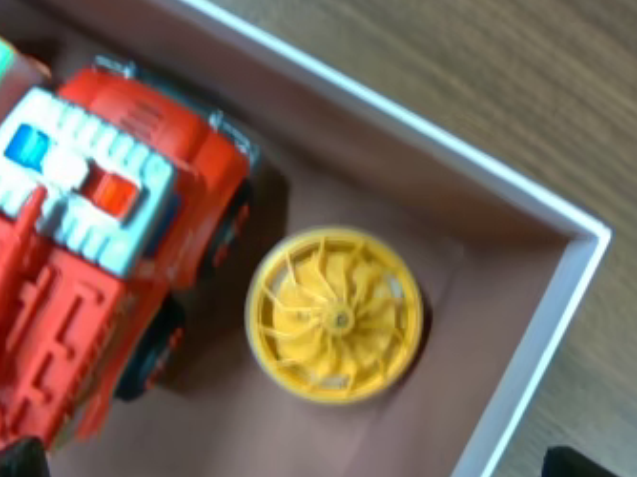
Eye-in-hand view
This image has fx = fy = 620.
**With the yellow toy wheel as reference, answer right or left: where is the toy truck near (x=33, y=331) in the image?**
left

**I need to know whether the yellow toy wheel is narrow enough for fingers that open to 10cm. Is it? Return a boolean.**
true

